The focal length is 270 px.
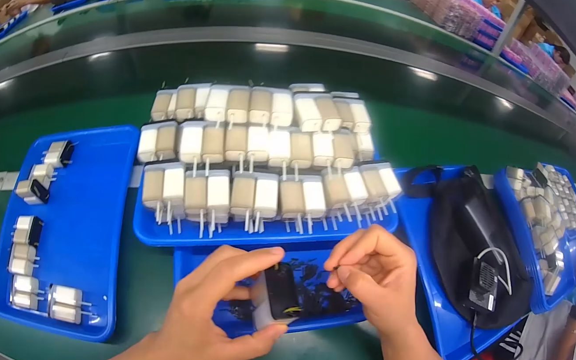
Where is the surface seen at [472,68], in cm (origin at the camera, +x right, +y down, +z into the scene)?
(123.5, -76.7, 139.5)

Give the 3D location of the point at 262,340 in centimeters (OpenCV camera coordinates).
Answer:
(-1.8, 12.0, 17.6)

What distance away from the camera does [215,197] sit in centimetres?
26.3

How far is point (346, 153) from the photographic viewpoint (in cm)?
28.9

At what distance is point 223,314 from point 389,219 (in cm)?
24.0

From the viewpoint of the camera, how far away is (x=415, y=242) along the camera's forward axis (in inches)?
14.15

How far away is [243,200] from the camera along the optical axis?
26.5 cm

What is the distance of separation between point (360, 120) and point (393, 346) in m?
0.266

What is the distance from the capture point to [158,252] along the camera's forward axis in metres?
0.312

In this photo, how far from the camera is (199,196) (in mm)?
262

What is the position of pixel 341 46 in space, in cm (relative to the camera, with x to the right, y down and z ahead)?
(34.7, -86.5, 157.3)

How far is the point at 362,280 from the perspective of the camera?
0.205m

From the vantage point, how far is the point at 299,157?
286mm

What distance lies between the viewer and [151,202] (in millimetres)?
258

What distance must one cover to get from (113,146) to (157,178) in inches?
7.27

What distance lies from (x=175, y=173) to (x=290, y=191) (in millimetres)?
123
